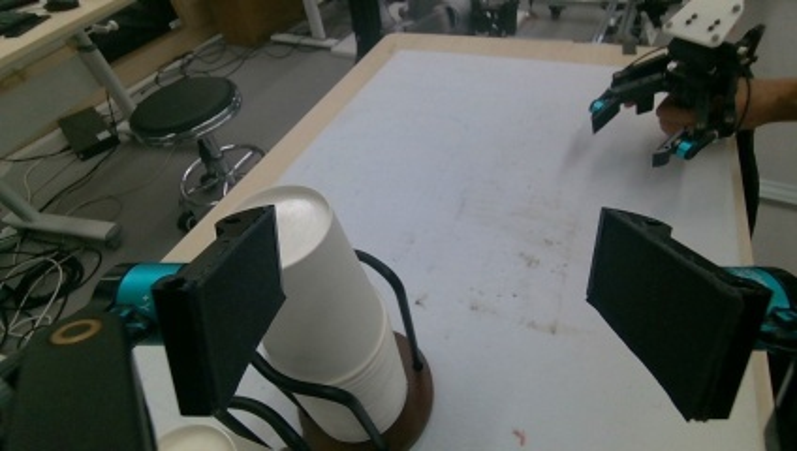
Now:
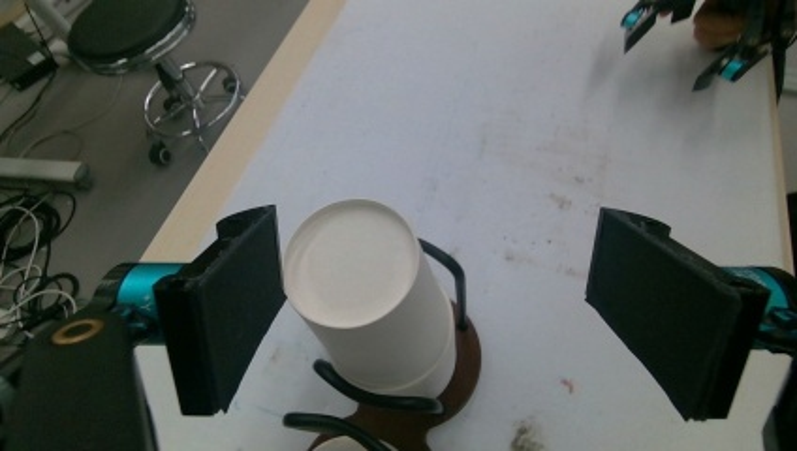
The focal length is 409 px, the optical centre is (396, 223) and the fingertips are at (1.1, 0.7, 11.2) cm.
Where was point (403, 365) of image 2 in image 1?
[333, 358]
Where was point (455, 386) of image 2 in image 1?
[403, 426]
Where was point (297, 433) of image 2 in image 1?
out of view
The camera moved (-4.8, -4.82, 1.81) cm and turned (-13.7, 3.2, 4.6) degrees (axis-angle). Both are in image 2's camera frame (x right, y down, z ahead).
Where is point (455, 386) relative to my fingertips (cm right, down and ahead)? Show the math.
Match in image 1: (403, 426)
Lens distortion: small
With the camera's turn undone = (403, 426) rotated by (13.7, -3.2, -4.6) degrees = (392, 315)
Parallax in y = 315 - 386 = -71 px
Pixels from centre = 315 - 223 = 92 px
Depth = (focal length · move down - pixels from centre · move ahead) / parallax = (409 · (-4.82) - 92 · 1.81) / (-71) = (-1971.38 - 166.52) / (-71) = -2137.9 / (-71) = 30.1 cm
Right of the camera = (x - centre x) · depth / focal length = (455 - 396) · 30.1 / 409 = 4.3 cm
Down from the camera = (y - centre y) · depth / focal length = (386 - 223) · 30.1 / 409 = 12.0 cm
From the fingertips = (right, down, depth) - fingertips = (4.3, 12.0, 30.1) - (1.1, 0.7, 11.2) = (3.2, 11.3, 18.9) cm
Is that point where the fingertips would close? no
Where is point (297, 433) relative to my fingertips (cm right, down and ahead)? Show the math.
Match in image 1: out of view, so can't triangulate
Estimated depth ≈ 30.8 cm
Right of the camera = (x - centre x) · depth / focal length = (297 - 396) · 30.8 / 409 = -7.5 cm
Down from the camera = (y - centre y) · depth / focal length = (433 - 223) · 30.8 / 409 = 15.8 cm
From the fingertips = (right, down, depth) - fingertips = (-7.5, 15.8, 30.8) - (1.1, 0.7, 11.2) = (-8.6, 15.1, 19.6) cm
Is that point where the fingertips would close? no
